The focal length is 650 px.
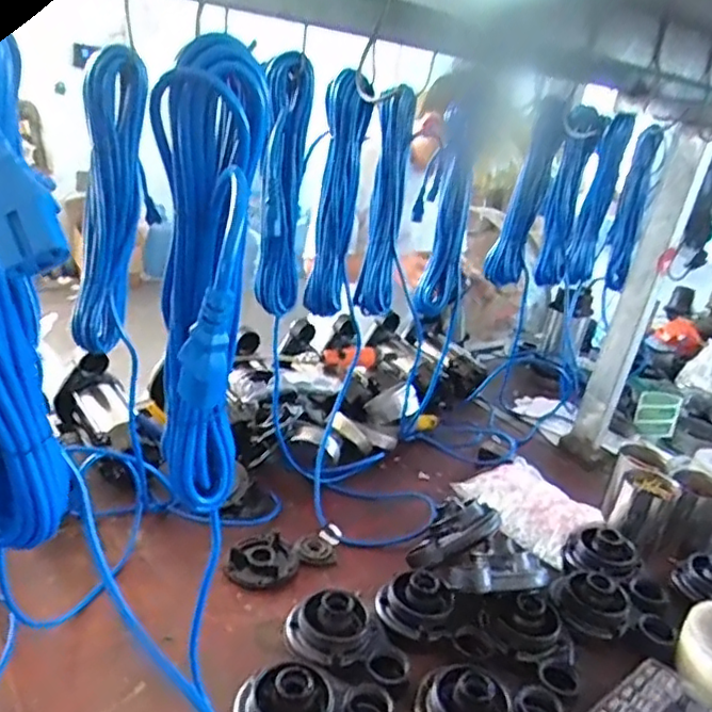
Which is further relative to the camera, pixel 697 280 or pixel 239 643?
pixel 697 280

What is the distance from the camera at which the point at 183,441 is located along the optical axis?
1.650 feet

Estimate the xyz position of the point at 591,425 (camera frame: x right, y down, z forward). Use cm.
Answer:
(48.4, 14.4, 134.6)

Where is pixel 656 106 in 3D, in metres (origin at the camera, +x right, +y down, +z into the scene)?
(0.546, -0.455, 1.188)

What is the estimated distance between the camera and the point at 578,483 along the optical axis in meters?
1.433

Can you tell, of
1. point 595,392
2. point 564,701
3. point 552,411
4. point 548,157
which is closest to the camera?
point 564,701

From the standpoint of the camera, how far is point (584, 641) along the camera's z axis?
36.32 inches

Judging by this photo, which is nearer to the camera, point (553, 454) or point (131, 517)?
point (131, 517)

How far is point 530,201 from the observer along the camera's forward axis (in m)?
1.283

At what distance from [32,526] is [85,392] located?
0.784 meters

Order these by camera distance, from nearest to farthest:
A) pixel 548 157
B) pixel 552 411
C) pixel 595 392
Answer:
pixel 548 157, pixel 595 392, pixel 552 411

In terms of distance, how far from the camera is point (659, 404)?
166.9cm

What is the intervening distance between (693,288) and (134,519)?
7.253 ft

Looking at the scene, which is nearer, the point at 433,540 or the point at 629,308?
the point at 433,540

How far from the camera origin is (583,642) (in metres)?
0.923

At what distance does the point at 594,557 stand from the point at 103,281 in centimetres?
82.9

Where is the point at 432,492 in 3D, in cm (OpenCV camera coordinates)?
(14.1, 25.4, 121.3)

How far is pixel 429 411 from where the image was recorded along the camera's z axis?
4.776 feet

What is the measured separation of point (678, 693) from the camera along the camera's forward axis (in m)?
0.831

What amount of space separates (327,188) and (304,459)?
0.477 meters

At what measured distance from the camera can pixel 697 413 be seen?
1.693m

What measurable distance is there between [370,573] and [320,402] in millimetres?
504

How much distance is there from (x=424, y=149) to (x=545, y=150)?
0.603m
